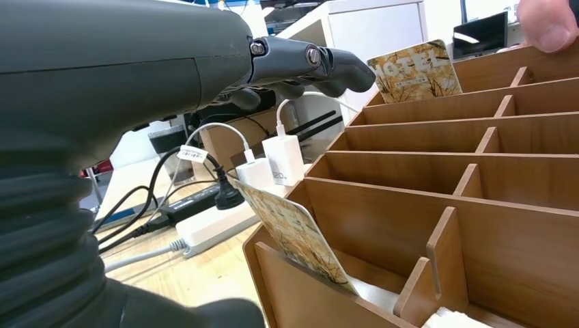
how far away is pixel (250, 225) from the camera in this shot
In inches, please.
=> 14.2
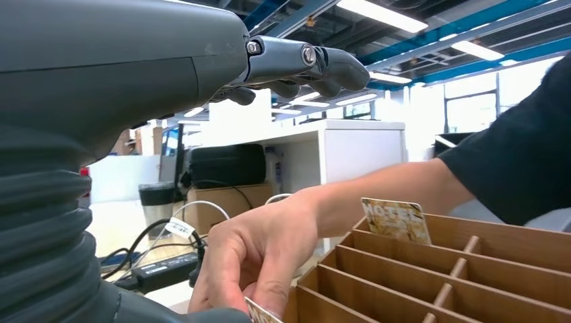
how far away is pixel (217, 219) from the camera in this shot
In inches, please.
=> 30.6
